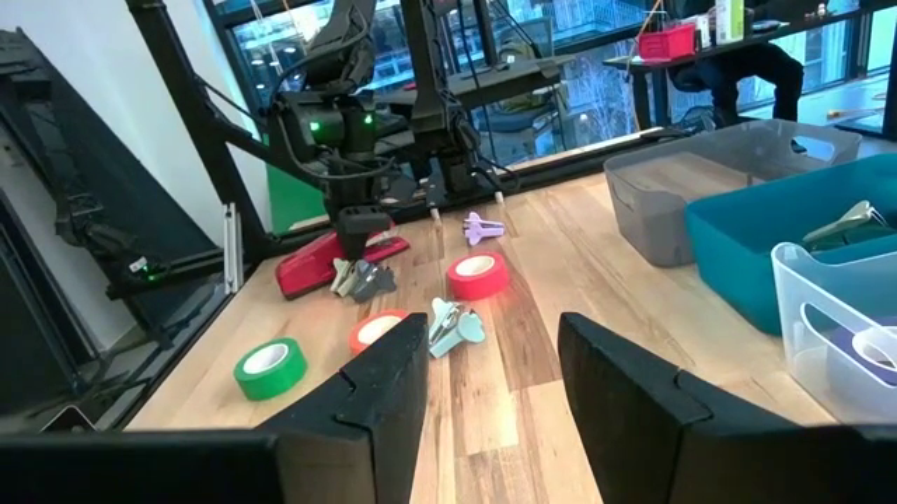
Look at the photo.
Depth estimate for the blue bin @ column 743, row 221, please. Tell me briefly.
39.8 cm from the camera.
How far do the fingertips need to slide left or right to match up with the blue bin @ column 743, row 221? Tell me briefly.
From here, 24.3 cm to the right.
